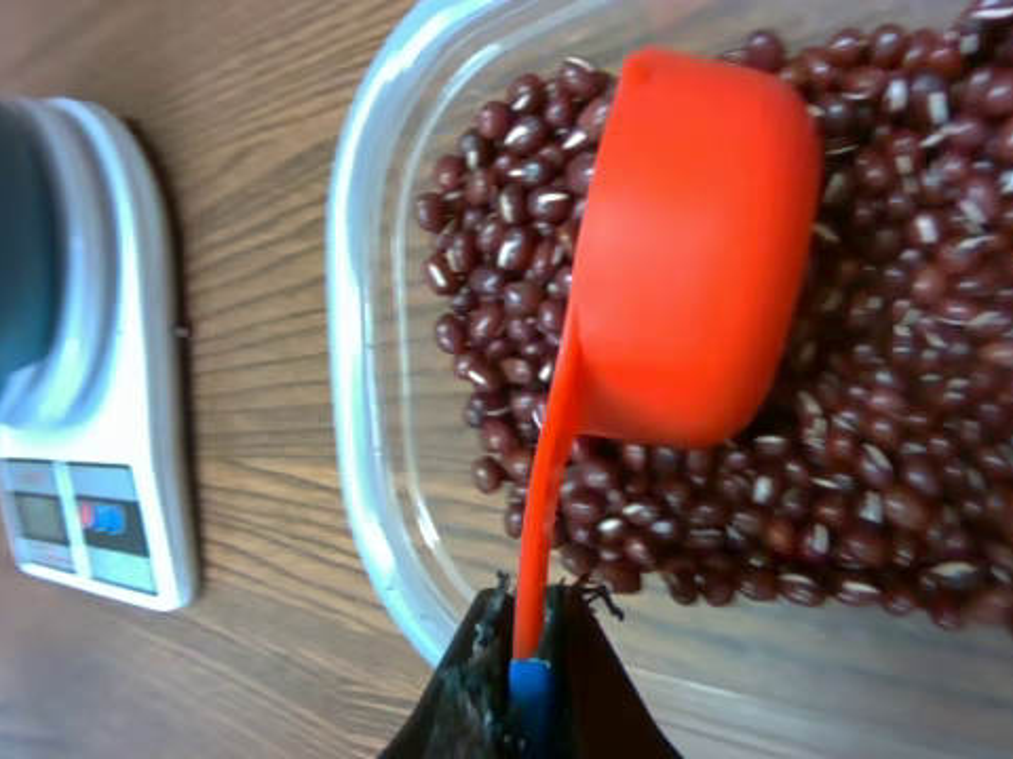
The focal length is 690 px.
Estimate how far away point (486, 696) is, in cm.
6.4
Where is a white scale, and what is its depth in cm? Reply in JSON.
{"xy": [87, 414], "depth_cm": 28.3}
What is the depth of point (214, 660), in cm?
28.2
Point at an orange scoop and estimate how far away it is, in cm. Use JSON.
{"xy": [703, 197], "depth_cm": 8.9}
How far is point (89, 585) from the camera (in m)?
0.311
